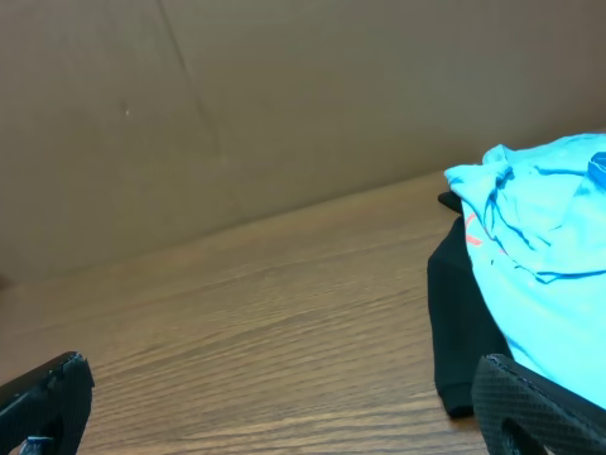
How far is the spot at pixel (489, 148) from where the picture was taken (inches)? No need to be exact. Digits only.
24
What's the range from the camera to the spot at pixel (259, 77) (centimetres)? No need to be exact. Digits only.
54
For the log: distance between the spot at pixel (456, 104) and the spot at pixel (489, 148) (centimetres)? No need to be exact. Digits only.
9
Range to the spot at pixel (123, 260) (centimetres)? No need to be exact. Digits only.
66
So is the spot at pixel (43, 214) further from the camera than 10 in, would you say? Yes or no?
Yes
